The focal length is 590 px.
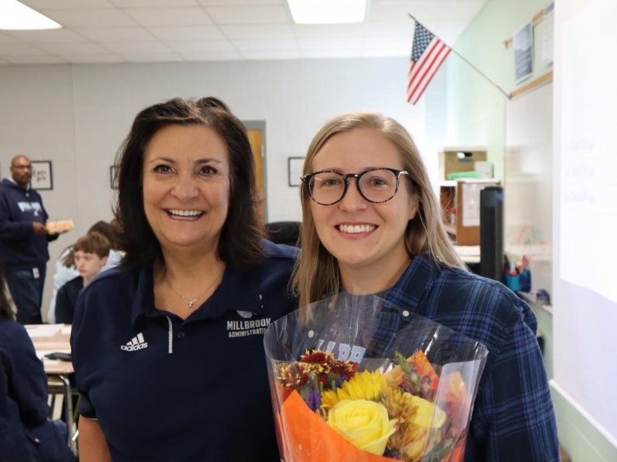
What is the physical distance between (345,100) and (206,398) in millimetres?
6385

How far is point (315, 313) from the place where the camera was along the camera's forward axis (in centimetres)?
104

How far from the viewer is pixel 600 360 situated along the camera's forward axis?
2.15 metres

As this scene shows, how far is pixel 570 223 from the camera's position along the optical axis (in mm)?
2386

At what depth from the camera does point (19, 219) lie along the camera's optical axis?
5.96m

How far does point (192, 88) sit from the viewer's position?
7477 millimetres

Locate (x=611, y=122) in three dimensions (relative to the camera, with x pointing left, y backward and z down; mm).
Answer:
(-1001, -1930, -358)

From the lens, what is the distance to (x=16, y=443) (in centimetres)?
216

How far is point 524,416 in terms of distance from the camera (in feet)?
3.18

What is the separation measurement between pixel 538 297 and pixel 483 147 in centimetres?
197

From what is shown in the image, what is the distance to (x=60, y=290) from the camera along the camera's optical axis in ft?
12.8

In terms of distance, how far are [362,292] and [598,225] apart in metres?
1.32

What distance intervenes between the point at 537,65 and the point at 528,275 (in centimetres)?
130

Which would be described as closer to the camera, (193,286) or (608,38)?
(193,286)

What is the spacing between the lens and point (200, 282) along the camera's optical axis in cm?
145

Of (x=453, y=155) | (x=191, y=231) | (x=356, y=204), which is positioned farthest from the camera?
(x=453, y=155)

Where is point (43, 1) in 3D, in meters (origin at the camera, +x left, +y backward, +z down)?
(2.17, -4.87, -1.89)

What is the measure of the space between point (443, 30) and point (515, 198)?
2583 millimetres

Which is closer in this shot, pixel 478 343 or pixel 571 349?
pixel 478 343

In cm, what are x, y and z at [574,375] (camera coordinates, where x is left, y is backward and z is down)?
(-112, -245, 61)

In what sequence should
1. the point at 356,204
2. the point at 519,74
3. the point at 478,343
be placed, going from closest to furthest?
the point at 478,343, the point at 356,204, the point at 519,74

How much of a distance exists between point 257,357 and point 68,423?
1784mm
